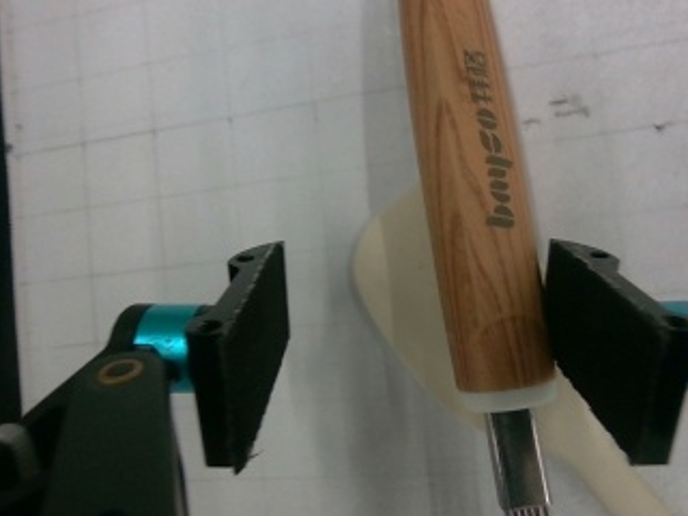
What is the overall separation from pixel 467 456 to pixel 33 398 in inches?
4.98

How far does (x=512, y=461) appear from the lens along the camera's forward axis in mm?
91

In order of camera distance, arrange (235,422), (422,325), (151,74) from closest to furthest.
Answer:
(235,422), (422,325), (151,74)

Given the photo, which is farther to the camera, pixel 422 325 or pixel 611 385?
pixel 422 325

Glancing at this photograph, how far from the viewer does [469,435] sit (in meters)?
0.11

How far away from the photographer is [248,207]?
0.424 feet

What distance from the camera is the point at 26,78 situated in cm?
14.7

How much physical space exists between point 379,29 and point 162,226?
0.08 m

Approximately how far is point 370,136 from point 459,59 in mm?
32

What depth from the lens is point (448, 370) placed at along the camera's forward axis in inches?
4.50

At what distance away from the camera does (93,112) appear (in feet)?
0.46

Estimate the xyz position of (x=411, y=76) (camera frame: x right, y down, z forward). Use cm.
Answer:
(1.5, -4.1, 10.4)

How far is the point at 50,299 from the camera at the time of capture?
0.14 meters

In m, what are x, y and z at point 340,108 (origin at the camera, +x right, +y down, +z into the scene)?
(-0.001, -0.040, 0.124)

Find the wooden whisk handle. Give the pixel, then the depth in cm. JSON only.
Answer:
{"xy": [476, 216], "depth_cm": 9.2}

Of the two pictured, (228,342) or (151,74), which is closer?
(228,342)

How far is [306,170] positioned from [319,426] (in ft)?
0.22

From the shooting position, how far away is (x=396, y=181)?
0.12 m
